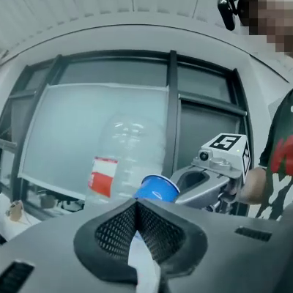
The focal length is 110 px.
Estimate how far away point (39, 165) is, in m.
1.042
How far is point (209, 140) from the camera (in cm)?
101.4
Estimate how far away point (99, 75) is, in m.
1.274
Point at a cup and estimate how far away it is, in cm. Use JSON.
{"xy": [158, 187], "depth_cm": 14.5}
